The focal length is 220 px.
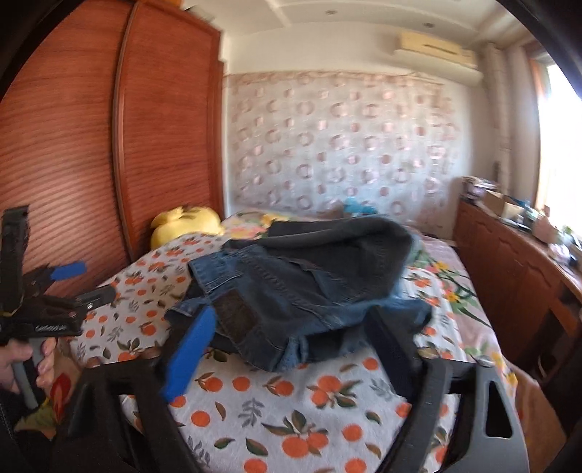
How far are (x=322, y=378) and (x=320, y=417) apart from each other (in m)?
0.046

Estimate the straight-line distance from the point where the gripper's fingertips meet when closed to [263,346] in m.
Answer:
0.085

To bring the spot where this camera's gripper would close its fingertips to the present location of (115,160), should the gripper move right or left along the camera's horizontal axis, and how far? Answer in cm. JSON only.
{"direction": "left", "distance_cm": 79.1}

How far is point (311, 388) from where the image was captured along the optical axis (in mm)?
193

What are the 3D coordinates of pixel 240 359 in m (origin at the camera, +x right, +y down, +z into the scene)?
(-0.054, 0.125, 0.226)

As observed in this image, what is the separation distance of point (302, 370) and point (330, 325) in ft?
0.264

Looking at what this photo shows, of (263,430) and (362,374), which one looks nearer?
(263,430)

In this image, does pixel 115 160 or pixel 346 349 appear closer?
pixel 346 349

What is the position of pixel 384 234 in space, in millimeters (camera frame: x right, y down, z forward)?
(102, -14, 225)

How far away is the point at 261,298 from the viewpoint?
0.231 metres

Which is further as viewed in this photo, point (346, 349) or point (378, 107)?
point (378, 107)

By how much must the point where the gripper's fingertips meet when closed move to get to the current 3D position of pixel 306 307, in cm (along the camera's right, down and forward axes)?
(1.4, 1.7, 6.5)

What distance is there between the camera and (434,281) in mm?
331

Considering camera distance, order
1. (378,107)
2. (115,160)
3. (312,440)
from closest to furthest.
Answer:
(312,440) < (115,160) < (378,107)

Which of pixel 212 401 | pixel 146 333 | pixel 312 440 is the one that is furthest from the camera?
pixel 146 333

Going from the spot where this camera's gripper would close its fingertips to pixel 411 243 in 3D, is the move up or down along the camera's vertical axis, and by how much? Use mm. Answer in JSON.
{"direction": "up", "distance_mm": 41}

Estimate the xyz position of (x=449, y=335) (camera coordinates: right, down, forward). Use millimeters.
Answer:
(216, 118, 228)

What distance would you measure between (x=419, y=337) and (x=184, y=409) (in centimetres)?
28.0

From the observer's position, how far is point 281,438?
14.5cm

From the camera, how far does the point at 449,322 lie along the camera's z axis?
0.248 metres

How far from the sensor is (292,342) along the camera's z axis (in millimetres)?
180

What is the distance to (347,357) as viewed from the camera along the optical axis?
0.225 meters

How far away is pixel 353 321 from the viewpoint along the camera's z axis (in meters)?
0.177

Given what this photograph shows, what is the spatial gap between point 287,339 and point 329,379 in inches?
3.00

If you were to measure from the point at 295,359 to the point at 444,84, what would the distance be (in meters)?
2.110

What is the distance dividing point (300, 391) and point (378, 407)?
81 millimetres

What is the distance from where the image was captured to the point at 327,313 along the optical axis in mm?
176
